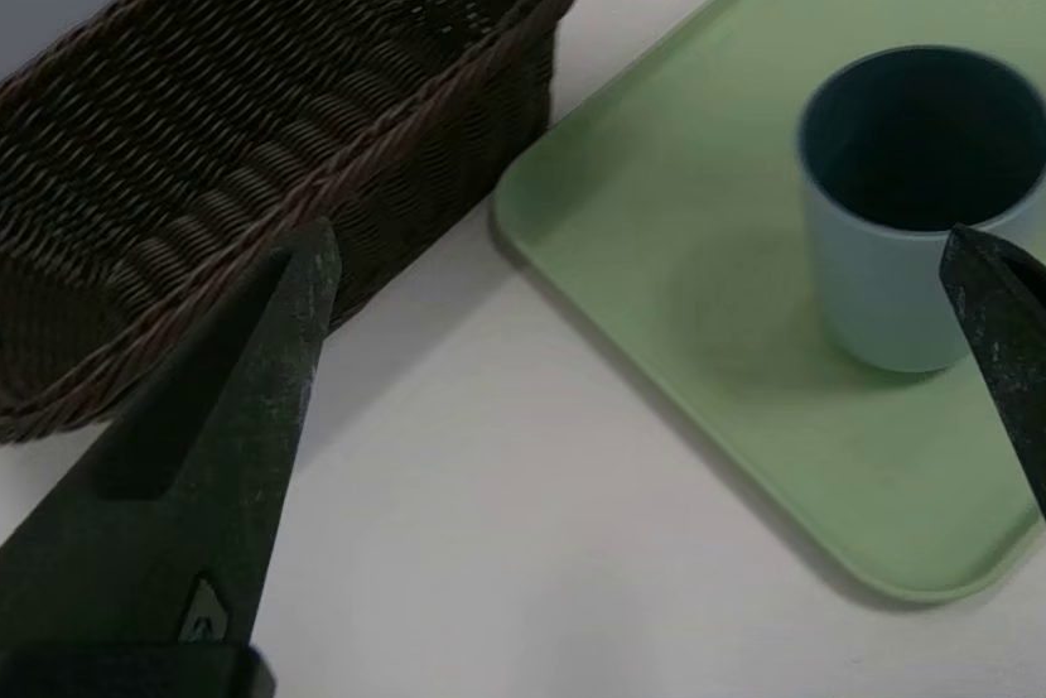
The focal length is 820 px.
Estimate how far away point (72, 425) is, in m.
0.29
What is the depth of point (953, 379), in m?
0.30
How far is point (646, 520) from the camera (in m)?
0.30
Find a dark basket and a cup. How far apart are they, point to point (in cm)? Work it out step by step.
Dark basket: pixel (154, 131), depth ≈ 42.9 cm
Cup: pixel (897, 283), depth ≈ 24.1 cm
Difference in the image plane ≈ 33.0 cm
Depth difference = 42.9 - 24.1 = 18.8 cm
Straight-line distance = √(difference in the image plane² + depth difference²) = √(33.0² + 18.8²) = 38.0 cm
